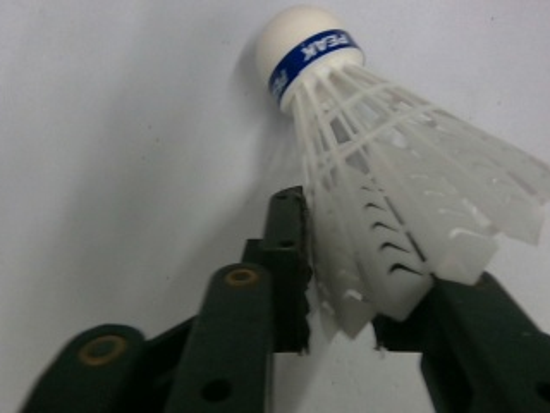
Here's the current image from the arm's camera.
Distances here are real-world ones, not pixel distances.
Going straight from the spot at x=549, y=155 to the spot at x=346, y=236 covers 8.9 cm.
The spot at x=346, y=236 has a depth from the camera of 7.4 cm.
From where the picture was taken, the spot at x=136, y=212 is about 11.4 cm away.
